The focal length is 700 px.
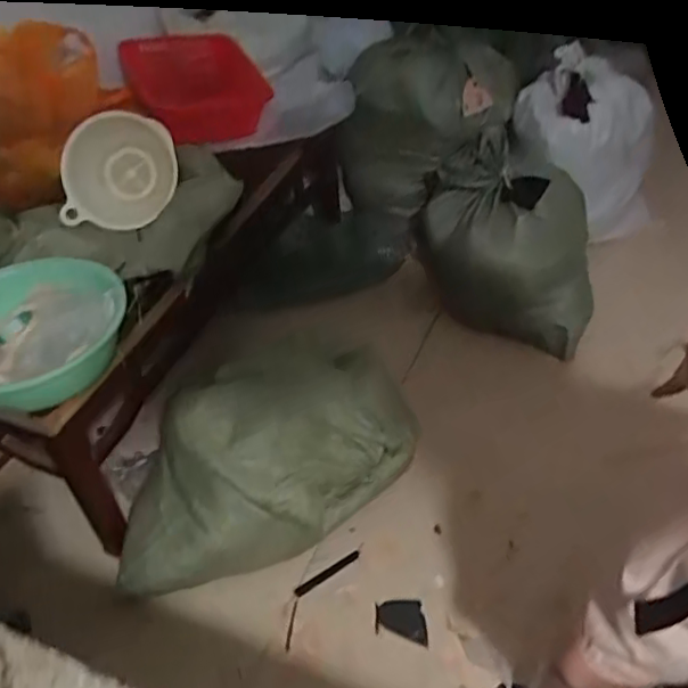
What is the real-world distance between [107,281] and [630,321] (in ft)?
4.163

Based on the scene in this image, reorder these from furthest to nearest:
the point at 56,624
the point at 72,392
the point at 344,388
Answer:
1. the point at 344,388
2. the point at 56,624
3. the point at 72,392

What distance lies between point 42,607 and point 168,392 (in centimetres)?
56.5

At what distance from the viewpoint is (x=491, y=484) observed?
1.582 m

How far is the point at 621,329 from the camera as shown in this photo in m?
1.777

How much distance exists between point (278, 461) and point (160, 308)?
36.8 centimetres

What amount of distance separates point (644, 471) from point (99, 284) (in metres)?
1.212

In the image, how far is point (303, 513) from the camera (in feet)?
4.258

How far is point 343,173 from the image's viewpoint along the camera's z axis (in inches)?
77.94

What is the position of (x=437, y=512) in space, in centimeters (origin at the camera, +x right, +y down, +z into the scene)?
(20.6, 36.9, 153.4)

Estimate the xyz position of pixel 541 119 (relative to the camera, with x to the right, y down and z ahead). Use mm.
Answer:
(536, -610, 1895)

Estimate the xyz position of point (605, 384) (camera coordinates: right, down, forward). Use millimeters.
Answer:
(639, 99, 1707)

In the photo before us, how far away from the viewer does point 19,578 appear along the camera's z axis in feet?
4.585

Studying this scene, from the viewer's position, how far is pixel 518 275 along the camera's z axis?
5.706ft

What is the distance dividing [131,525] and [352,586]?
466 millimetres

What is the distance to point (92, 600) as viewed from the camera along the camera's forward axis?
1393 millimetres

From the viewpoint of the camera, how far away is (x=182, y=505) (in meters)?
1.313

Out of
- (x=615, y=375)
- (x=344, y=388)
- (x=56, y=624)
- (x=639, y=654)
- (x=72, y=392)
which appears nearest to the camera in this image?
(x=639, y=654)

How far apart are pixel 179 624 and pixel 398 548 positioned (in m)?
0.461

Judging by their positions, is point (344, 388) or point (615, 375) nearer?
point (344, 388)

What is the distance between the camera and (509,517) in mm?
1530

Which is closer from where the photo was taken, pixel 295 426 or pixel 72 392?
pixel 72 392
